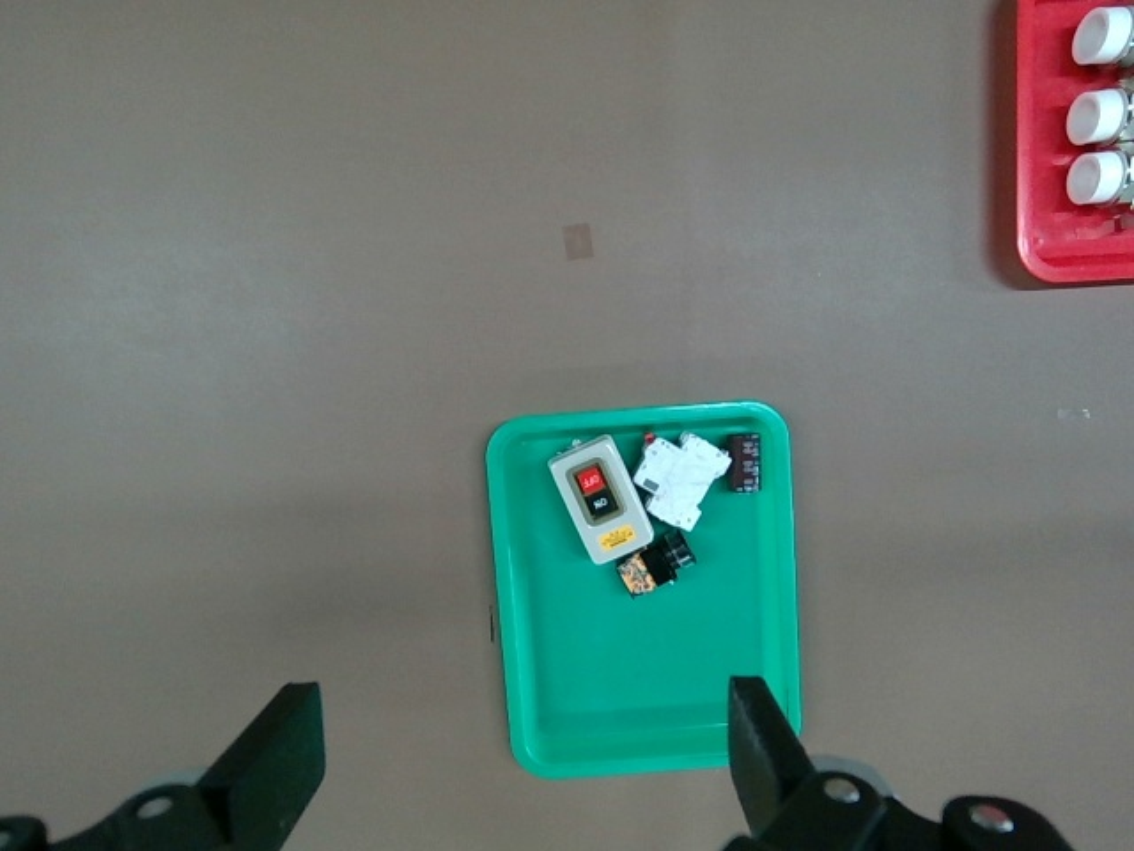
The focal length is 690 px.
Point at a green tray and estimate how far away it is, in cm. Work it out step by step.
Position in the image: (615, 678)
Edge pixels: (634, 408), (660, 771)
Size in the image = sqrt((660 - 634)**2 + (771 - 408)**2) = 364 px
True size ~ 33.0 cm
Depth = focal length * true size / size in the image = 690 * 33.0 / 364 = 62.6 cm
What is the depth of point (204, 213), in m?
0.598
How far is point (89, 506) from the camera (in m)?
0.625
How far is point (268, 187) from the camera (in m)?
0.596
